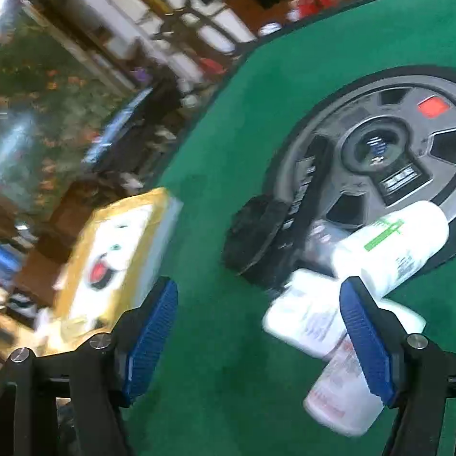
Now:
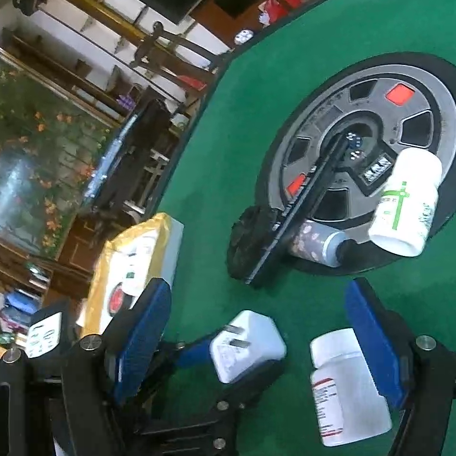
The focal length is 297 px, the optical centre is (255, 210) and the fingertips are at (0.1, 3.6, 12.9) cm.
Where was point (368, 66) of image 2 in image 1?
[401, 73]
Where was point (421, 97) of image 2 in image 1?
[455, 113]
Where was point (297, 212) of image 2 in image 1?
[308, 210]
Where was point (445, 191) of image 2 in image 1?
out of view
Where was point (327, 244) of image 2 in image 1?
[338, 248]
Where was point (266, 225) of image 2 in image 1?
[272, 218]
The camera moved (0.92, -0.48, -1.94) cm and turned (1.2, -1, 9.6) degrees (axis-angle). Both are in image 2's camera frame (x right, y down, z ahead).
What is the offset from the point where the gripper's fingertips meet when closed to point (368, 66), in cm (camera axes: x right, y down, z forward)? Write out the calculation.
Same point in image 1: (401, 73)
Lens distortion: too large to triangulate
Depth ≈ 27.5 cm
Right of the camera ≈ 12.2 cm
Down from the camera ≈ -15.5 cm
Offset = (right, down, depth) - fingertips = (12.2, -15.5, 27.5) - (0.1, 3.6, 12.9) = (12.1, -19.1, 14.6) cm
Between the fingers? no
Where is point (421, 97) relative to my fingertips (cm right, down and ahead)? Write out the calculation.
Same point in image 1: (455, 113)
Lens distortion: too large to triangulate
Depth ≈ 20.6 cm
Right of the camera ≈ 13.8 cm
Down from the camera ≈ -9.4 cm
Offset = (right, down, depth) - fingertips = (13.8, -9.4, 20.6) - (0.1, 3.6, 12.9) = (13.7, -13.0, 7.7) cm
Between the fingers? no
